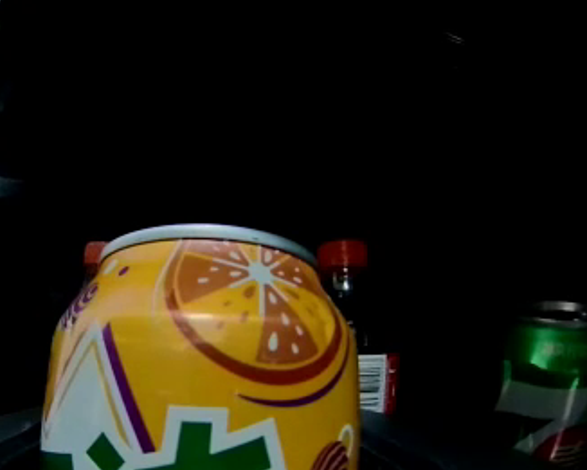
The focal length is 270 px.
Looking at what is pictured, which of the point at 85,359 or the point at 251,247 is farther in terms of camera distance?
the point at 251,247

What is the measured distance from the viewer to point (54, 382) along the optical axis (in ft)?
0.177

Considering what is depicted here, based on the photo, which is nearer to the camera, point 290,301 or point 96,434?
point 96,434

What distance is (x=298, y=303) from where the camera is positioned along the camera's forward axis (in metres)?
0.087

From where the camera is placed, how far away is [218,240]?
88 mm

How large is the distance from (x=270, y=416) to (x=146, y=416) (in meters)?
0.032

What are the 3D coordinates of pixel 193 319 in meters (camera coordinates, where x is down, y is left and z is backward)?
(0.022, 0.025, -0.064)

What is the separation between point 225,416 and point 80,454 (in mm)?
43

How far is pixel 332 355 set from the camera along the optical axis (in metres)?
0.085

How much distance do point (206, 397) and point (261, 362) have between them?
0.017 metres

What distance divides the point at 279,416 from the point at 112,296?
0.195 ft

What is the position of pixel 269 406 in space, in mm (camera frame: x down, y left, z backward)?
(44, 4, -64)

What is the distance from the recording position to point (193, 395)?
0.056m

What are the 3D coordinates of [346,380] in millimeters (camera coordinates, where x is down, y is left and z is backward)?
(48, -20, -88)

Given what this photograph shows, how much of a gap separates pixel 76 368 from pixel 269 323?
58mm

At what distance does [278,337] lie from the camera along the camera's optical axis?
2.89 inches

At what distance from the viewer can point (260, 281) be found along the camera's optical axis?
0.083m

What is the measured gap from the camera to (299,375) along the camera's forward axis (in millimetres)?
73

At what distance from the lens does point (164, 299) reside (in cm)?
6.6

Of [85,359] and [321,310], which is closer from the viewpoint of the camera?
[85,359]
